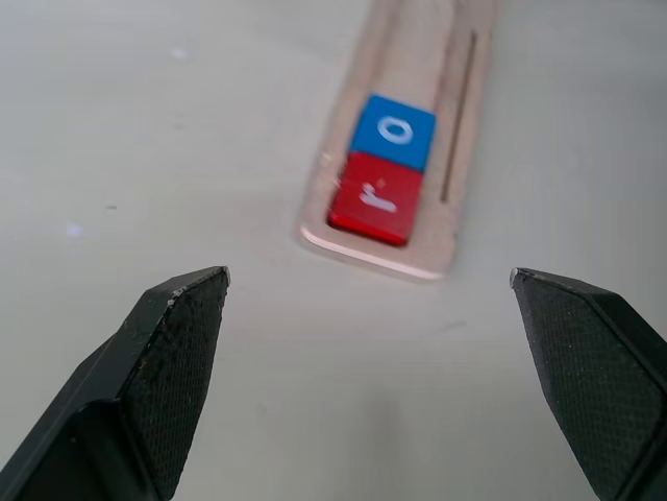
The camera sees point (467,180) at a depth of 0.177 m.
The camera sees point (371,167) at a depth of 0.163 m.
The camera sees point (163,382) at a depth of 0.066 m.
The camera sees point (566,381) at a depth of 0.080 m.
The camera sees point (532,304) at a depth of 0.093 m.
